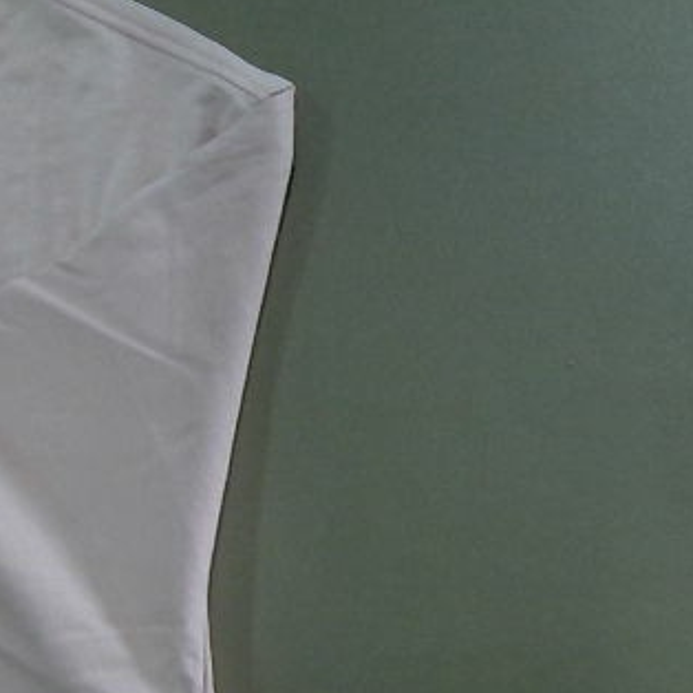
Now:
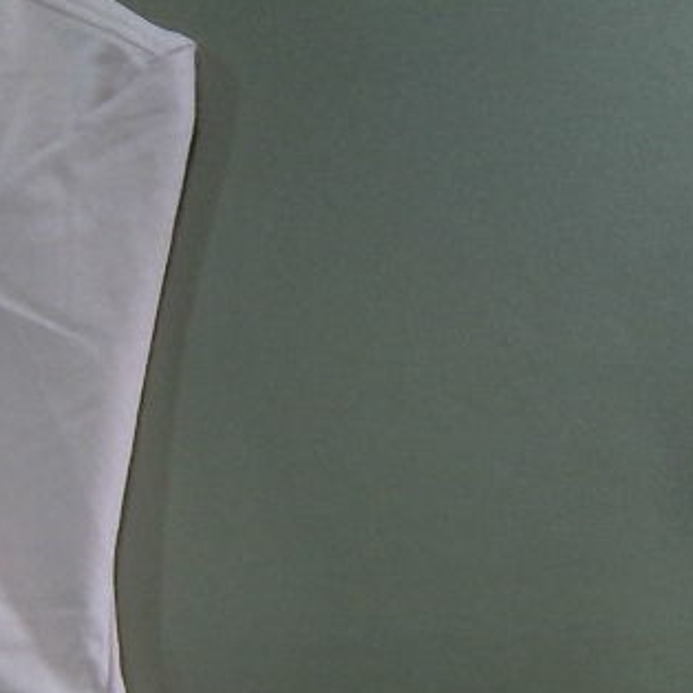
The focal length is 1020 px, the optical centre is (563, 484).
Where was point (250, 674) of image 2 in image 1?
[328, 683]
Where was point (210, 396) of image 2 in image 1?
[291, 420]
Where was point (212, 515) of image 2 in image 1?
[293, 532]
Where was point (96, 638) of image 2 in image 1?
[191, 656]
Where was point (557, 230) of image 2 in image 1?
[619, 262]
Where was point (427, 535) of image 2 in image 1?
[495, 552]
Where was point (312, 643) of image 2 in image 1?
[386, 654]
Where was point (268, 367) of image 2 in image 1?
[345, 393]
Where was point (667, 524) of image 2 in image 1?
out of view
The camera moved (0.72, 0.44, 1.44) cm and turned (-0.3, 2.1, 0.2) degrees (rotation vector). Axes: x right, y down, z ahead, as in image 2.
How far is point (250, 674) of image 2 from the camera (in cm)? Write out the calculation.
Match in image 1: (328, 683)
Lens distortion: small
Without the rotation = (328, 683) rotated by (0.3, -2.1, -0.2) degrees = (289, 680)
Parallax in x = 289 − 250 = 39 px
Pixels from centre = 289 − 563 = -274 px
Depth = (focal length × move right − pixels from centre × move ahead) / parallax = (1020 × 0.72 − (-274) × 1.44) / 39 = (734.4 − (-394.56)) / 39 = 1128.96 / 39 = 28.9 cm
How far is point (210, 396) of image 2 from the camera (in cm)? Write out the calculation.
Match in image 1: (291, 420)
Lens distortion: small
Without the rotation = (291, 420) rotated by (0.3, -2.1, -0.2) degrees = (250, 415)
Parallax in x = 250 − 210 = 40 px
Pixels from centre = 250 − 563 = -313 px
Depth = (focal length × move right − pixels from centre × move ahead) / parallax = (1020 × 0.72 − (-313) × 1.44) / 40 = (734.4 − (-450.72)) / 40 = 1185.12 / 40 = 29.6 cm
